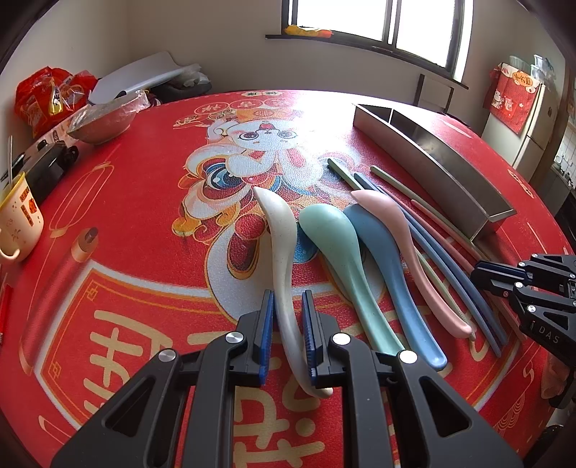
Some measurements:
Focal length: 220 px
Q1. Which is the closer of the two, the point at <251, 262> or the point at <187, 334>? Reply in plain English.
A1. Of the point at <251, 262> and the point at <187, 334>, nearest the camera position is the point at <187, 334>.

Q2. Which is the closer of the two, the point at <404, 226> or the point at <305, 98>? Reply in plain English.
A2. Of the point at <404, 226> and the point at <305, 98>, nearest the camera position is the point at <404, 226>.

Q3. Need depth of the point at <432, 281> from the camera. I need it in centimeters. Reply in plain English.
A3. The image puts the point at <432, 281> at a depth of 14.0 centimeters.

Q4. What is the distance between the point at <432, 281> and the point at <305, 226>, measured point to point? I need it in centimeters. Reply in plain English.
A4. The point at <305, 226> lies at a distance from the point at <432, 281> of about 10.7 centimeters.

